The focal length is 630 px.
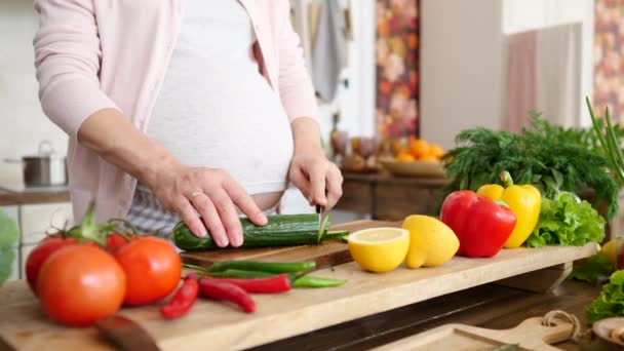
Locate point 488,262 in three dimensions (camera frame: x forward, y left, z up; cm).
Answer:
(109, -30, -15)

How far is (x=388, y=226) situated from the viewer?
52.2 inches

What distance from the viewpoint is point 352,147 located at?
12.9 feet

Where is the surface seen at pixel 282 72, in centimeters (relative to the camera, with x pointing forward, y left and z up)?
(165, 8, 27)

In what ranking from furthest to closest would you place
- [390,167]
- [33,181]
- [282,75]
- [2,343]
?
[390,167] → [33,181] → [282,75] → [2,343]

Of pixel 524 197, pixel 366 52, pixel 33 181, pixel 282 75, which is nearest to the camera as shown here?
pixel 524 197

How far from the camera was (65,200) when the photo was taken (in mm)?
2686

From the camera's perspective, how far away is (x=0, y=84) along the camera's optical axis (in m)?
3.15

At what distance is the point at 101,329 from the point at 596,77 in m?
4.90

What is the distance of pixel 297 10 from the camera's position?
401 centimetres

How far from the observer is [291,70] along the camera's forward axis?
165cm

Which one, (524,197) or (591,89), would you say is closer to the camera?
(524,197)

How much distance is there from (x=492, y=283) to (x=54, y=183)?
2.20 m

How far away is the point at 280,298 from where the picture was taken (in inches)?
32.8

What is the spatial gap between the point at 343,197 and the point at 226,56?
7.62ft

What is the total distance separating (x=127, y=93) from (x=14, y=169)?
2230 mm

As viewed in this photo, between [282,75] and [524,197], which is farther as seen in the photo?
[282,75]

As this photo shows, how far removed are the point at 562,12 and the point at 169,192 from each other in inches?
178

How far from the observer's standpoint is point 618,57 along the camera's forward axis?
5.00 meters

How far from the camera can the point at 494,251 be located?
1.12 meters

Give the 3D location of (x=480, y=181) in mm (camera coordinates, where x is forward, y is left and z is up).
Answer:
(1495, -403, -13)

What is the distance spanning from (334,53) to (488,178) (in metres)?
2.73

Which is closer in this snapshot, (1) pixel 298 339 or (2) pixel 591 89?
(1) pixel 298 339
